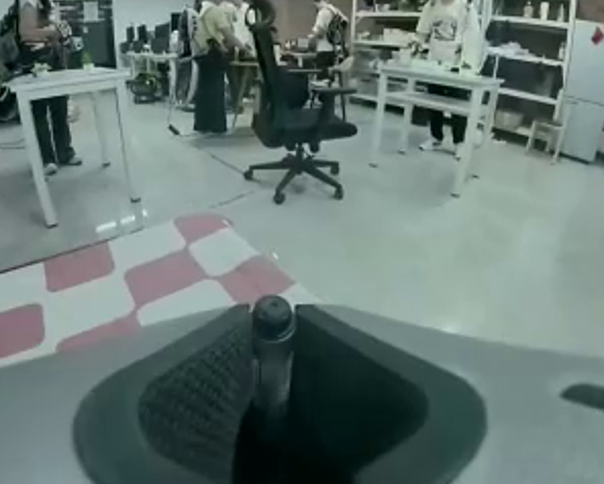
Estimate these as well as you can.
### From the camera, how far is the surface at x=113, y=199? [centimeters]
164

### From the camera, how far is the surface at x=362, y=15? [centimeters]
362

### From the camera, how far is the surface at x=137, y=242? [centimeters]
39

### From the camera, how far is the surface at x=192, y=162? [centimeters]
219

### From the camera, how far is the surface at x=505, y=62? [centimeters]
295

### From the camera, how far is the surface at x=403, y=37? [centimeters]
342

### Could you estimate how far the surface at x=317, y=5 is from the camera? [centimeters]
343

